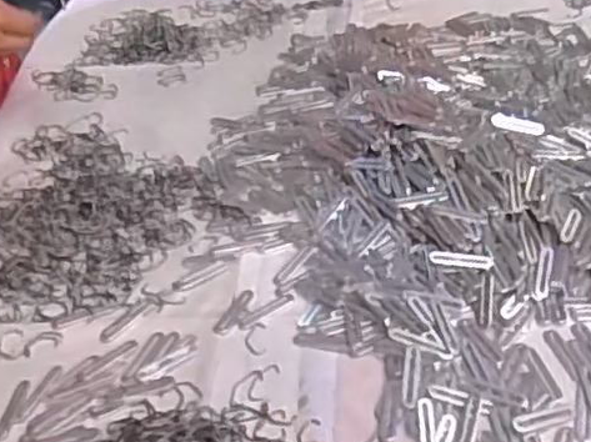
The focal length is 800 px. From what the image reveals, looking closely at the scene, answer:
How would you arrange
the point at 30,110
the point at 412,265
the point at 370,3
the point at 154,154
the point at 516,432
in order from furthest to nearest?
1. the point at 370,3
2. the point at 30,110
3. the point at 154,154
4. the point at 412,265
5. the point at 516,432

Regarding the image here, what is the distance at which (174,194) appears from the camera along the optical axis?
92.5 centimetres

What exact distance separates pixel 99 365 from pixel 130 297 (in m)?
0.09

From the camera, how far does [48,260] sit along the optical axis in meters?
0.86

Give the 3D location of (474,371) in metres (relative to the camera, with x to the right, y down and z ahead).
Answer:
(0.152, 0.127, 0.678)

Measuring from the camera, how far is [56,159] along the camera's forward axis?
1.01 metres

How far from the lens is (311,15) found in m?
1.26

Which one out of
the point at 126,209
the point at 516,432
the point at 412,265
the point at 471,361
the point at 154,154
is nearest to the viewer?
the point at 516,432

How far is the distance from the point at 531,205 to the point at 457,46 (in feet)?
1.28

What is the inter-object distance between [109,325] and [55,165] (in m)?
0.31

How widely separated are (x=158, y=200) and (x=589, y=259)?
471 mm

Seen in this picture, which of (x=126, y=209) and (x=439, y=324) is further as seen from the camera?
(x=126, y=209)

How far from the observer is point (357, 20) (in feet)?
4.04

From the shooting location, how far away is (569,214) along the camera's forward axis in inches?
31.37

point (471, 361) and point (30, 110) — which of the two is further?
point (30, 110)

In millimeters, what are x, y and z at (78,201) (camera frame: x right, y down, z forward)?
(-246, -23, 924)

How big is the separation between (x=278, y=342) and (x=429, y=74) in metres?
0.43

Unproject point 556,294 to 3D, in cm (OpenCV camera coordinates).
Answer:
(24.1, 6.7, 73.1)

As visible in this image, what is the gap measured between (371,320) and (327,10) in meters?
0.69

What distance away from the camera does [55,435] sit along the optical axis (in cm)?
68.6

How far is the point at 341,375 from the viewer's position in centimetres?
69.5

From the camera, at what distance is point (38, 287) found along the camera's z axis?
0.83 metres

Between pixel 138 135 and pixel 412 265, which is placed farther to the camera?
pixel 138 135
